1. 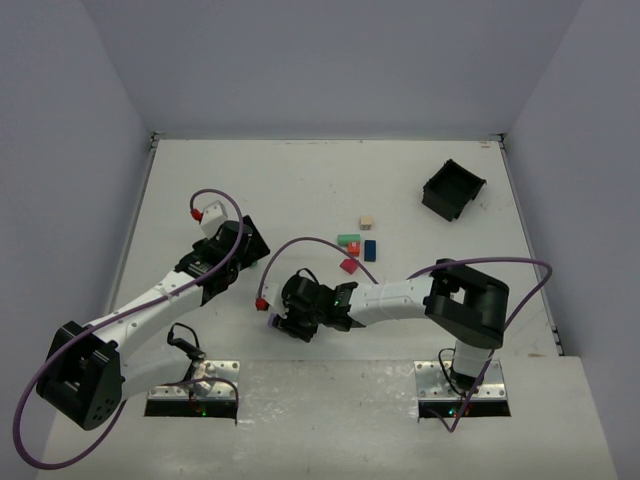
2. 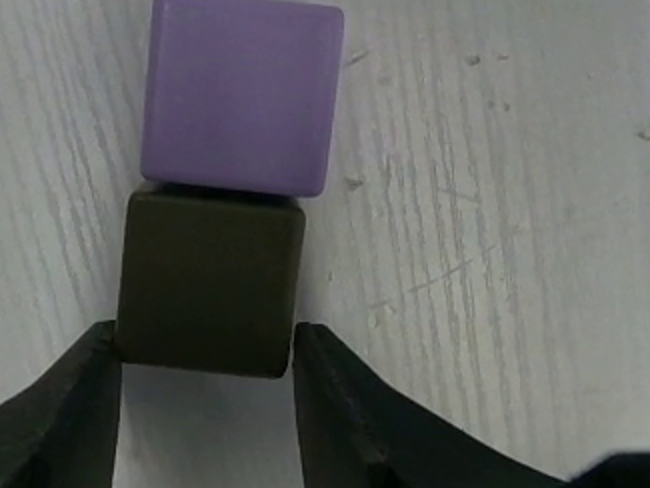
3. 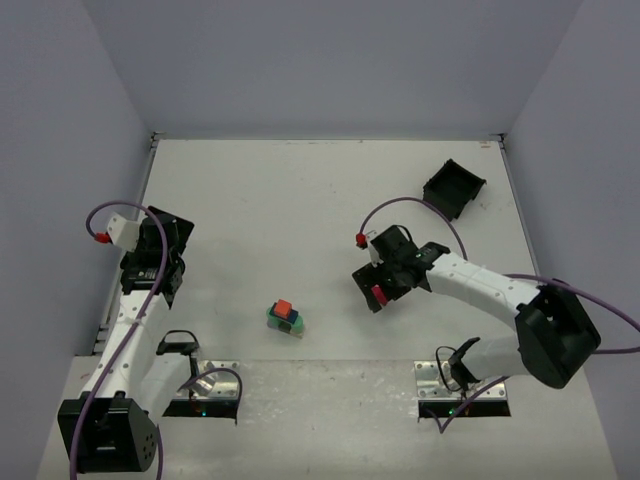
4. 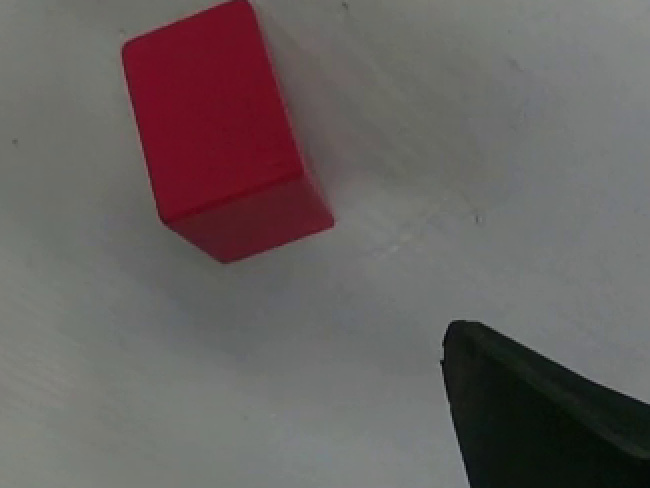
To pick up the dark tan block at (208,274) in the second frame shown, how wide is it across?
0.028 meters.
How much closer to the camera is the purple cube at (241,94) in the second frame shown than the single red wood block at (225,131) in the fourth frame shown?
0.029 meters.
